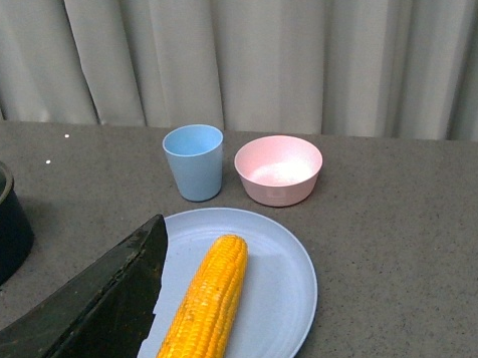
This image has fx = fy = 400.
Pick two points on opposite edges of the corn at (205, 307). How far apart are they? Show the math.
Real span ≈ 4.7 cm
Edges: (184, 298), (233, 319)
Span in the image = √((233 - 184)² + (319 - 298)²) = 53 px
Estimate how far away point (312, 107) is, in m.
0.680
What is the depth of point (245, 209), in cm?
53.1
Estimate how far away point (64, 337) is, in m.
0.060
